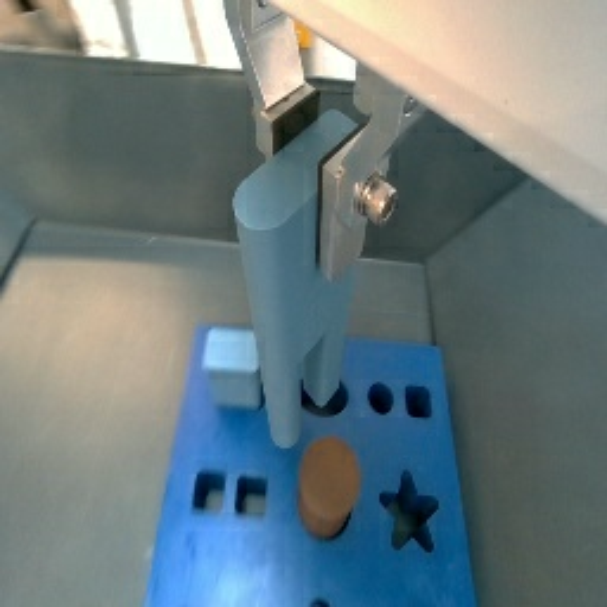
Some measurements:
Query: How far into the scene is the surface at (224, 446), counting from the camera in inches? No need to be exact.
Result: 12
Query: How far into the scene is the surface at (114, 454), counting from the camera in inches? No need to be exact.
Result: 13
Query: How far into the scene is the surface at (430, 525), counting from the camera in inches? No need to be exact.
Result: 11
